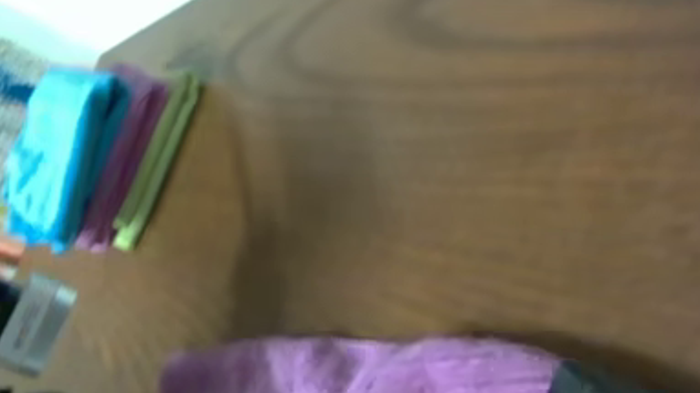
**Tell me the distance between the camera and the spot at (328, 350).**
About 252 millimeters.

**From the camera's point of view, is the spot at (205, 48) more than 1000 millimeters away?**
Nope.

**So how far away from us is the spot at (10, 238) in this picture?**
About 1032 millimeters.

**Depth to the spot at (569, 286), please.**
About 189 millimeters.

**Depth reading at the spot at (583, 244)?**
About 191 millimeters.

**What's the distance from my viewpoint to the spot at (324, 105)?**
About 329 millimeters.

